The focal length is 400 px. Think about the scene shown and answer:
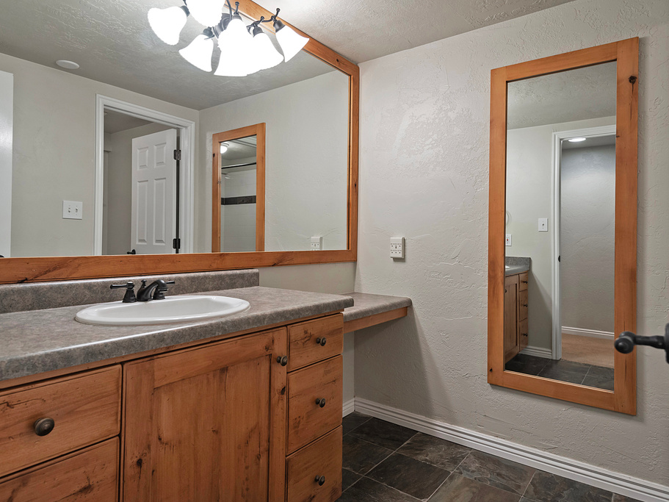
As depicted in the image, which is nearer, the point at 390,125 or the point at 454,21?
the point at 454,21

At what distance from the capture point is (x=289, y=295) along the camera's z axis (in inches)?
65.1

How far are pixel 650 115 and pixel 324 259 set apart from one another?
1.67 m

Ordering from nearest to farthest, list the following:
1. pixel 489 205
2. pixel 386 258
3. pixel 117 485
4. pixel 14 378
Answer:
pixel 14 378 < pixel 117 485 < pixel 489 205 < pixel 386 258

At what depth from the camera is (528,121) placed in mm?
1988

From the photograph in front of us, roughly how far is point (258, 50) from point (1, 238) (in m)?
1.33

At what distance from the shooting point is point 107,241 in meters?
1.45

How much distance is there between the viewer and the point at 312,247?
2.32 metres

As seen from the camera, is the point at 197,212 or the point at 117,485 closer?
the point at 117,485

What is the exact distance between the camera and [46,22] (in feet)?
4.26

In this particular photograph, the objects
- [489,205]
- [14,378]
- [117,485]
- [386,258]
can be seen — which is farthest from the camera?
[386,258]

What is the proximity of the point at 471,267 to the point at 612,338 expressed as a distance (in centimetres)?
69

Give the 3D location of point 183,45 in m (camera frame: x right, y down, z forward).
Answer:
(-0.63, -0.85, 1.66)

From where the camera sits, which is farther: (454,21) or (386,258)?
(386,258)

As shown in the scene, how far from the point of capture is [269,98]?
2.08 metres

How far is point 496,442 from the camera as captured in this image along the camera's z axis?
6.73ft

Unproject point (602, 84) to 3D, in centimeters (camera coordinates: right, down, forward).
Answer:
(120, -74, 180)

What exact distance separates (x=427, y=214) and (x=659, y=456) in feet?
4.86

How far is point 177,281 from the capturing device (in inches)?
62.4

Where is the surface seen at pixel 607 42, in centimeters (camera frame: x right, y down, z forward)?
(121, -92, 178)

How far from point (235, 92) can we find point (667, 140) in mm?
1882

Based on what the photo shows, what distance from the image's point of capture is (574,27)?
1854 millimetres

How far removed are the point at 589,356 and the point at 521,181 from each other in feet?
2.90
